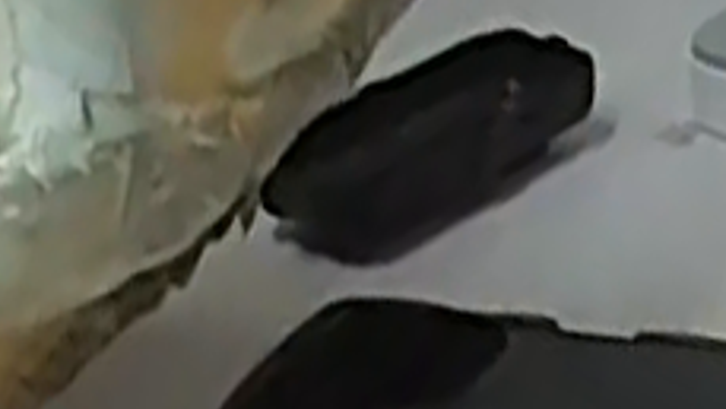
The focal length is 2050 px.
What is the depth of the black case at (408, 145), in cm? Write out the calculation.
Edges: (284, 221), (586, 50)
Physical size: about 10.7 cm
Size in pixels = sqrt((586 - 284)^2 + (221 - 50)^2) = 347 px
Depth = focal length * physical size / size in pixels = 2050 * 10.7 / 347 = 63.2 cm
